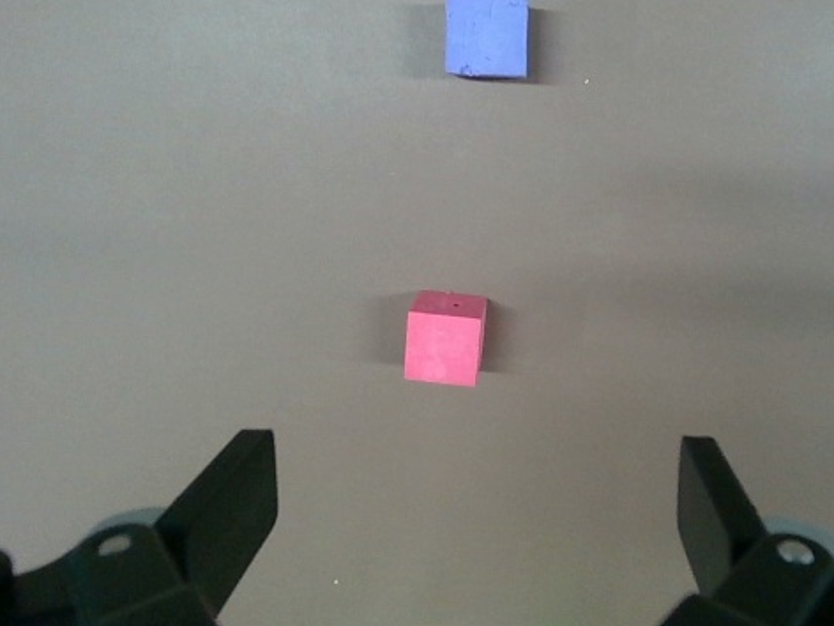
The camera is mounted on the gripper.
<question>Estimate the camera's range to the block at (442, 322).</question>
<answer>553 millimeters</answer>
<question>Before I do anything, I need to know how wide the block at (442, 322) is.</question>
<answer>62 millimeters</answer>
